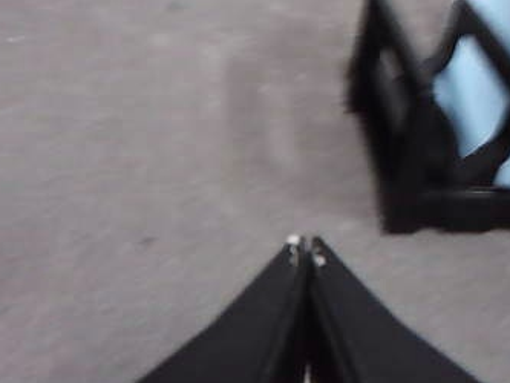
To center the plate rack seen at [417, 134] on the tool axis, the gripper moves 0.048 m to the right and 0.040 m down.
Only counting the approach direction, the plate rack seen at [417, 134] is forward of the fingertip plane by 0.176 m.
